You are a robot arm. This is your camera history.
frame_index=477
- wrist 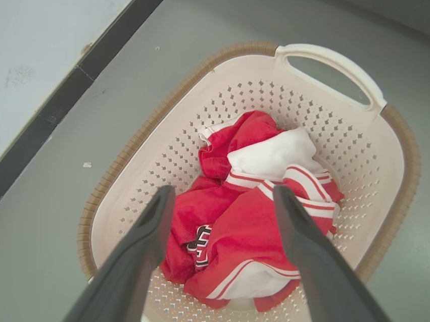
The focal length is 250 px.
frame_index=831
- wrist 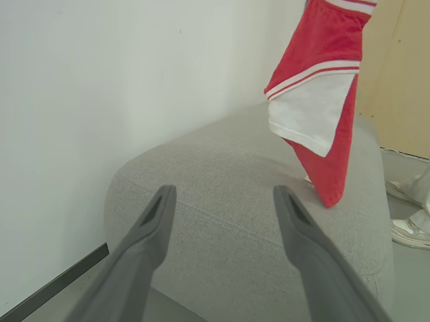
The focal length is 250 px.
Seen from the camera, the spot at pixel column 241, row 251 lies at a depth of 38.1 cm.
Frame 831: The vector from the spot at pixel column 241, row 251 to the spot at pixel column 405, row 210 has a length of 90.5 cm.
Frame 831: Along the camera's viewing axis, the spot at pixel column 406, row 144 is 142.0 cm out.
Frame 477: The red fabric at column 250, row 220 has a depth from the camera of 25.4 cm.
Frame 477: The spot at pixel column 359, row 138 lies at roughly 24.7 cm from the camera.
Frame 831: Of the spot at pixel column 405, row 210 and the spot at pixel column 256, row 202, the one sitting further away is the spot at pixel column 405, row 210.
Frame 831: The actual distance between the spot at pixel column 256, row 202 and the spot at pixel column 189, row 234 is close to 12.5 cm.
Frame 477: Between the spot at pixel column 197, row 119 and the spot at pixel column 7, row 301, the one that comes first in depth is the spot at pixel column 197, row 119.
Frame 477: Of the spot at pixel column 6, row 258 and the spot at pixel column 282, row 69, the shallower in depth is the spot at pixel column 282, row 69.
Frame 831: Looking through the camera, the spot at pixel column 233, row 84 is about 106.5 cm away.
